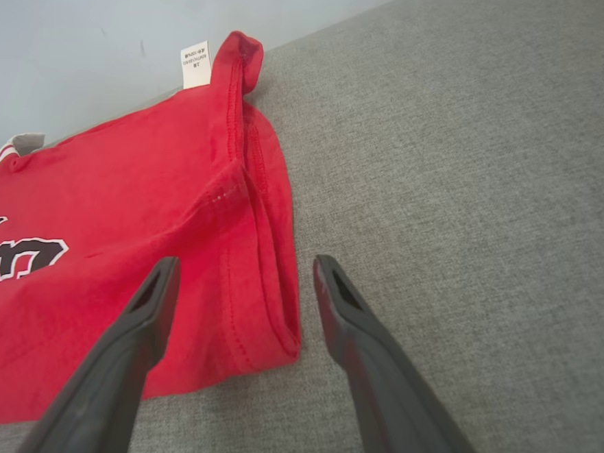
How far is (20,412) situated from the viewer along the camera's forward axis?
0.125 meters

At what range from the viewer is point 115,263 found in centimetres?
13.8

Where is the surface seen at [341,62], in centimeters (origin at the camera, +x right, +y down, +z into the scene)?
(2.5, -10.9, 22.9)

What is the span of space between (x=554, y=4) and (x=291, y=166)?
204mm

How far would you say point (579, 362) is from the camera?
0.108m

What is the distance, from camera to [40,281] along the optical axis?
5.50 inches

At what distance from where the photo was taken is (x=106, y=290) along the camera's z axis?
137 mm

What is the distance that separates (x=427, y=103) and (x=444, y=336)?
0.122 meters

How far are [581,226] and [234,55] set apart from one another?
189mm

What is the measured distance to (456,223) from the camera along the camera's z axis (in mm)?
140

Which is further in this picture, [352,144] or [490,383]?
[352,144]

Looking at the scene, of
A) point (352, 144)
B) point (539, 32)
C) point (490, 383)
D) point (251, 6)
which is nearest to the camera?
point (490, 383)

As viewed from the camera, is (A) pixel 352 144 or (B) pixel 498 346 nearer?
(B) pixel 498 346

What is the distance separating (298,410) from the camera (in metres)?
0.110

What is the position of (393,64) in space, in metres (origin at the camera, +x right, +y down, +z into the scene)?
(0.055, -0.099, 0.214)

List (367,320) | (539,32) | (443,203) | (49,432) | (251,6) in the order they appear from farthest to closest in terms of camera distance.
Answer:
(251,6), (539,32), (443,203), (367,320), (49,432)

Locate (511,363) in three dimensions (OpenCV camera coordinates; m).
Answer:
(0.064, 0.042, 0.110)

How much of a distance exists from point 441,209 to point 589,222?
5.0 cm

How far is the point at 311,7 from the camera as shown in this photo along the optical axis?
0.394 meters

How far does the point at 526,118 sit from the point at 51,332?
0.774ft

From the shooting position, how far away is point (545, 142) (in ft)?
0.512

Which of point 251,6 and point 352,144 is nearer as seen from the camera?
point 352,144
